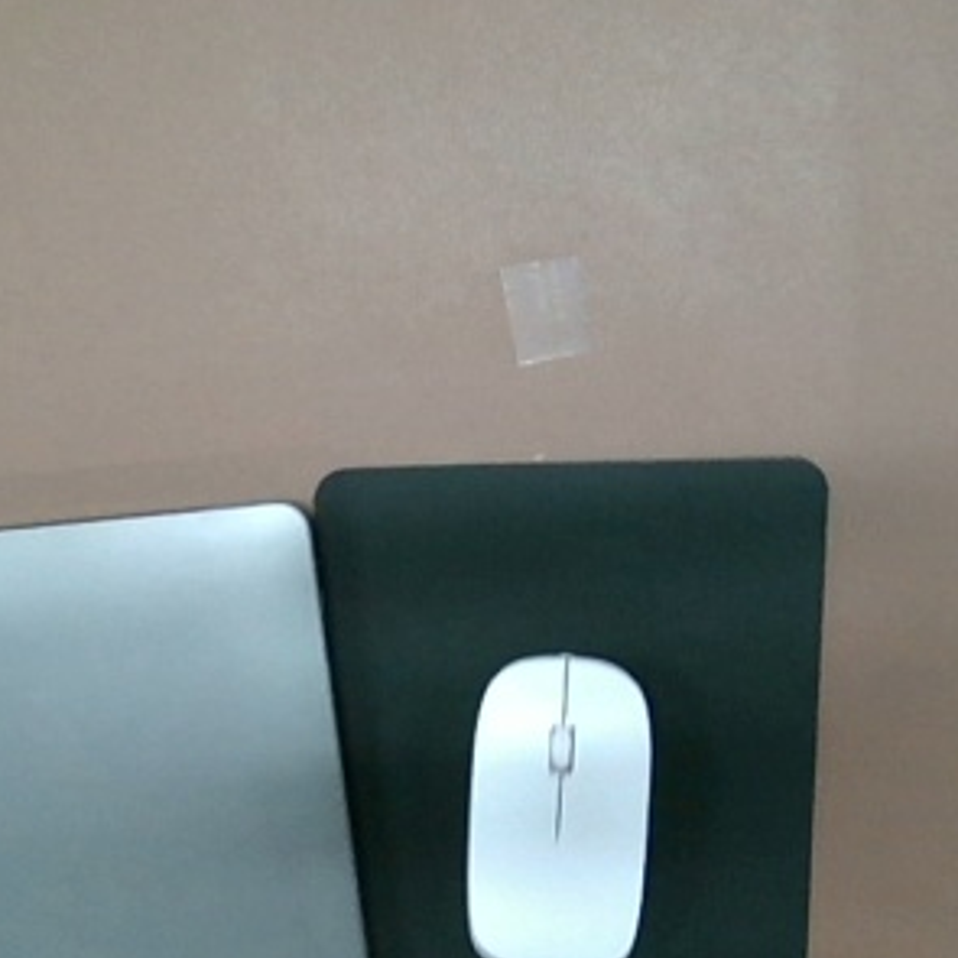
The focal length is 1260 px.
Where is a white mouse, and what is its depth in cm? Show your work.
Position in the image: (560, 777)
Opposite edges: (469, 812), (647, 821)
Size in the image = sqrt((647 - 469)^2 + (821 - 812)^2) = 178 px
Real size ≈ 5.8 cm
Depth = focal length * real size / size in the image = 1260 * 5.8 / 178 = 41.1 cm
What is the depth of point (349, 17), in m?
0.371
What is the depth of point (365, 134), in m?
0.379
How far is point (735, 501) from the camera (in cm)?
39.3
